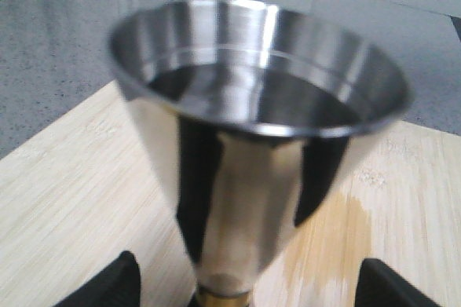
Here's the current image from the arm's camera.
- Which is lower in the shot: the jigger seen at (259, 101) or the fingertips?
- In the shot, the fingertips appear lower than the jigger seen at (259, 101).
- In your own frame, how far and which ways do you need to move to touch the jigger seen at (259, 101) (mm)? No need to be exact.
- To get to the jigger seen at (259, 101): 2 mm right, 56 mm up and 9 mm back.
